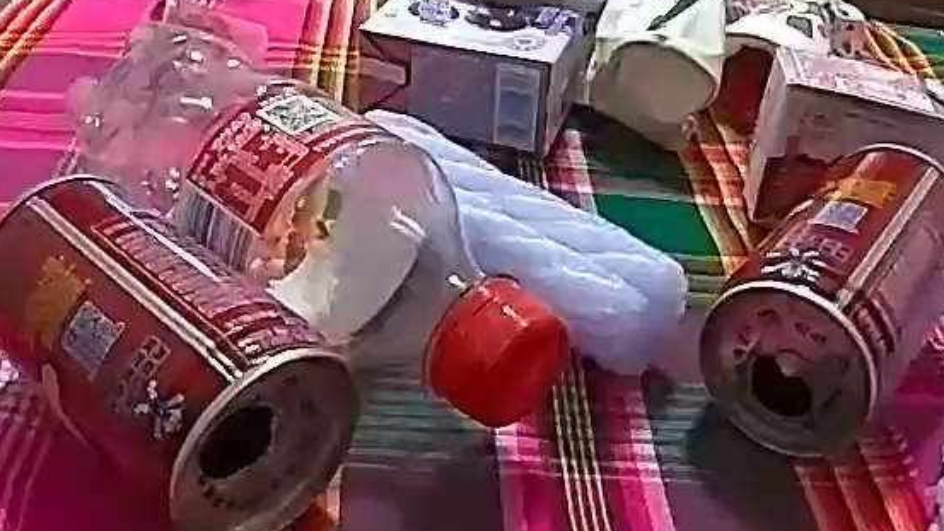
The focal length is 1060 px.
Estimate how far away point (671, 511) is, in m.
0.228
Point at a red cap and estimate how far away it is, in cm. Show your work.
Position in the image: (497, 350)
Edges: (459, 409), (536, 294)
Size in the image = √((536 − 459)² + (409 − 294)²) = 138 px
Actual size ≈ 2.9 cm
Depth = focal length × actual size / size in the image = 1060 × 2.9 / 138 = 22.3 cm
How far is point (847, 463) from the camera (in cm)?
23.8
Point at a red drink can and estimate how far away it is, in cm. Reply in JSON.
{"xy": [174, 366], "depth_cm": 19.5}
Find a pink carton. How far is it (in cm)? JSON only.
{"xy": [828, 103], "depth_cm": 29.3}
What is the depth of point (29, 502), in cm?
22.3
